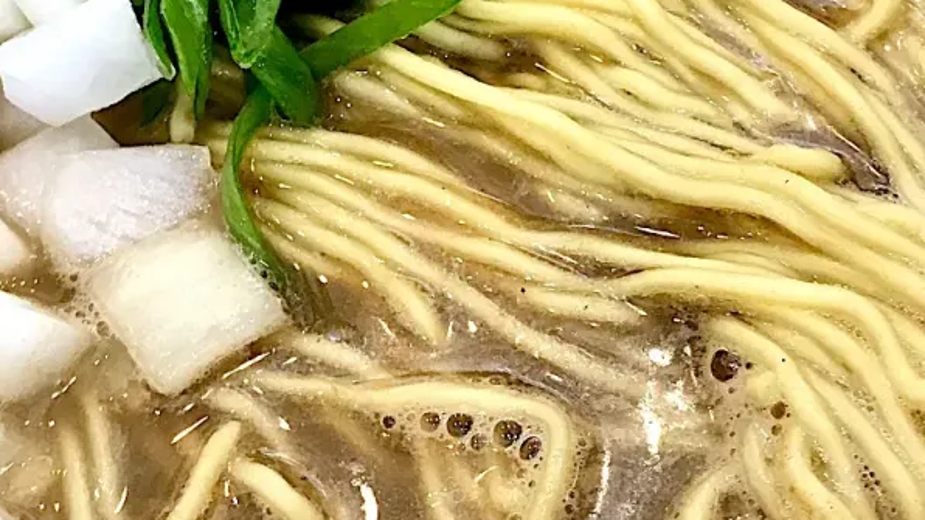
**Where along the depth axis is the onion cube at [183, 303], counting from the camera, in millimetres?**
From the lens, the onion cube at [183, 303] is about 213 mm away.

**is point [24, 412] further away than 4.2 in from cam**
yes

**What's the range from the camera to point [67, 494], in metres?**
From the viewpoint of this photo, point [67, 494] is 0.21 m away.

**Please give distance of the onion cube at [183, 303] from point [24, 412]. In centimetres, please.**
Taking depth into account, the onion cube at [183, 303] and point [24, 412] are 2 cm apart.

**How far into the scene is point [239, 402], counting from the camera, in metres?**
Point [239, 402] appears at a camera distance of 0.21 m.

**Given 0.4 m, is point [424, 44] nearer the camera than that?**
yes

